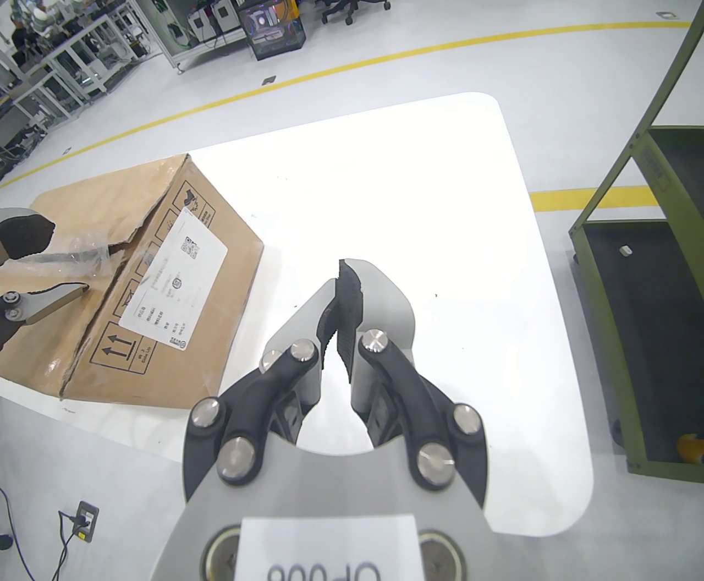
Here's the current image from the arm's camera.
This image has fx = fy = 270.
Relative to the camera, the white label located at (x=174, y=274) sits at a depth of 259 millimetres.
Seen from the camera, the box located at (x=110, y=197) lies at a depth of 275 millimetres.
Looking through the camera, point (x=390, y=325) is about 94 millimetres away.
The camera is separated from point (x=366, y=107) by 1612 millimetres.
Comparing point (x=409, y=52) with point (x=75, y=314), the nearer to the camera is point (x=75, y=314).
